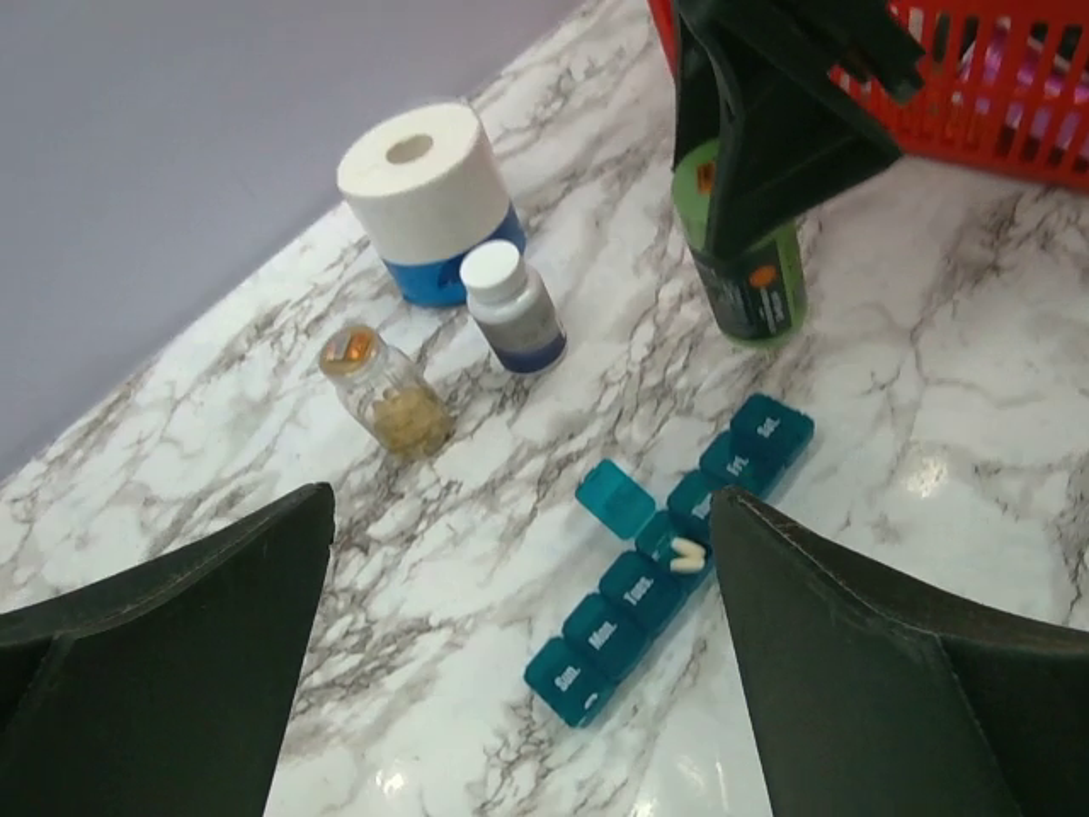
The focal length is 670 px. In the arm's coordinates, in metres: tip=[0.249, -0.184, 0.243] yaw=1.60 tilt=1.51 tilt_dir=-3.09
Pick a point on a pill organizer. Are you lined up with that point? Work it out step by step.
Pill organizer: pixel (615, 625)
Spot straight below the gripper: (679, 715)
Gap right in the picture ≈ -0.023 m
Gap up in the picture ≈ 0.039 m
Picture right, in the arm's axes = (cos(yaw), sin(yaw)) = (cos(1.60), sin(1.60)) = (-0.029, 1.000)
Picture up, in the arm's axes = (-sin(yaw), cos(yaw)) = (-1.000, -0.029)
Move = gap right × picture right + gap up × picture up = -0.023 × (-0.029, 1.000) + 0.039 × (-1.000, -0.029) = (-0.038, -0.024) m
New position = tip + move = (0.249, -0.184) + (-0.038, -0.024) = (0.211, -0.208) m
Length of the move = √((-0.038)² + (-0.024)²) = 0.045 m
Lined up (within 0.02 m)? 0.045 ≥ 0.02, so no
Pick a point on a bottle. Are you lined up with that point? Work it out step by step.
Bottle: pixel (513, 310)
Spot straight below the gripper: (679, 715)
Gap right in the picture ≈ -0.064 m
Gap up in the picture ≈ 0.221 m
Picture right, in the arm's axes = (cos(yaw), sin(yaw)) = (cos(1.60), sin(1.60)) = (-0.029, 1.000)
Picture up, in the arm's axes = (-sin(yaw), cos(yaw)) = (-1.000, -0.029)
Move = gap right × picture right + gap up × picture up = -0.064 × (-0.029, 1.000) + 0.221 × (-1.000, -0.029) = (-0.219, -0.070) m
New position = tip + move = (0.249, -0.184) + (-0.219, -0.070) = (0.030, -0.254) m
Length of the move = √((-0.219)² + (-0.070)²) = 0.230 m
Lined up (within 0.02 m)? 0.230 ≥ 0.02, so no
